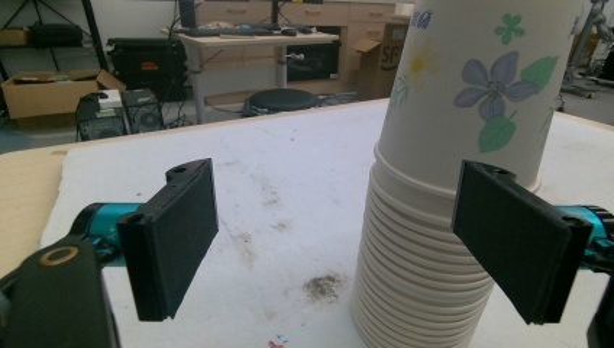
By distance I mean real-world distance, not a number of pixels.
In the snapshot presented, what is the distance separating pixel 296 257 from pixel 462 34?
192 millimetres

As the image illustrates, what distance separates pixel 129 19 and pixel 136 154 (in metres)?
2.832

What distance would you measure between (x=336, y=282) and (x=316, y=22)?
9.357 ft

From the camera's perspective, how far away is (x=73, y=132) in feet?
6.730

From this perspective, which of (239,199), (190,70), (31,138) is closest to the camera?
(239,199)

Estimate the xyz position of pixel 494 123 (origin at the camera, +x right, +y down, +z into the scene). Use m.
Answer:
(0.066, -0.018, 0.111)

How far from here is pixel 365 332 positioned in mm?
183

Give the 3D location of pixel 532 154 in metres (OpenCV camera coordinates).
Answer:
(0.085, -0.007, 0.118)

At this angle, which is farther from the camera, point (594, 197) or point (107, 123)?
point (107, 123)

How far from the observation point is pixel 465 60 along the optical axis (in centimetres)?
10.7

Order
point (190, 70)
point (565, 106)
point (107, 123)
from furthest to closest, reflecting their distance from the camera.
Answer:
point (565, 106) > point (190, 70) > point (107, 123)

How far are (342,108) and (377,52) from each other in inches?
89.22

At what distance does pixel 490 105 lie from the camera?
109mm

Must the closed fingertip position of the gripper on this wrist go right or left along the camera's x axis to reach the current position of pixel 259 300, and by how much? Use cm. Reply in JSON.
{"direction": "left", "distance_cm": 4.1}

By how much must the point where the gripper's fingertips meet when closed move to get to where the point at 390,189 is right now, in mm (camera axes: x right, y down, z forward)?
(28, -1, 27)

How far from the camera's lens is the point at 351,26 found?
2868 millimetres

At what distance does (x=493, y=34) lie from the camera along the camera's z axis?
10.1cm

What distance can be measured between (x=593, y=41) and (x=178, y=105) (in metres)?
5.106

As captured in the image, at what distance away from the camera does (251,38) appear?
5.002 feet

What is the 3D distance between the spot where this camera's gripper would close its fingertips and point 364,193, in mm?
227

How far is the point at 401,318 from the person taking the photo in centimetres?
15.8

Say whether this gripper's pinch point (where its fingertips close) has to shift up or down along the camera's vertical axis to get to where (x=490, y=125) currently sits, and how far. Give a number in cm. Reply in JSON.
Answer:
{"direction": "up", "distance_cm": 2.5}

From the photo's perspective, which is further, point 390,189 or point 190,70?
point 190,70

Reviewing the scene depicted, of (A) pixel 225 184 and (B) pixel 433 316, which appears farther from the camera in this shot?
(A) pixel 225 184

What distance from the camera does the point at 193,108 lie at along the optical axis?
248.2 cm

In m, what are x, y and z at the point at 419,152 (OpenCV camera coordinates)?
(0.045, -0.008, 0.127)

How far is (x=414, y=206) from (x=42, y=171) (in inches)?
16.14
